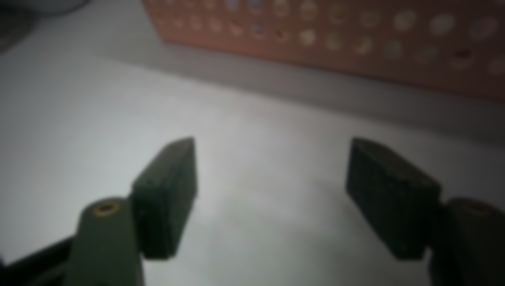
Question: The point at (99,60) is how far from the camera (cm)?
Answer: 19.7 centimetres

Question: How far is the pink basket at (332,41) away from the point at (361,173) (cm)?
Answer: 8.7 centimetres

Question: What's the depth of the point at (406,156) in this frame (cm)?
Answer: 11.8 centimetres

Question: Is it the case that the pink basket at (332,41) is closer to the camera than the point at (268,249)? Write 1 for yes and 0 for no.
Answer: 0

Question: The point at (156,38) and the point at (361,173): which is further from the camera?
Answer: the point at (156,38)

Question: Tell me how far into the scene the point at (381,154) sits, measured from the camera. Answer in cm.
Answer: 7.8 centimetres

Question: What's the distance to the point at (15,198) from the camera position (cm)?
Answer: 13.3 centimetres

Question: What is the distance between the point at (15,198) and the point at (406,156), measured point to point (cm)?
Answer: 19.4 centimetres

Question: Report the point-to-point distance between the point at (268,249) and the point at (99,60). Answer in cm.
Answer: 18.8 centimetres

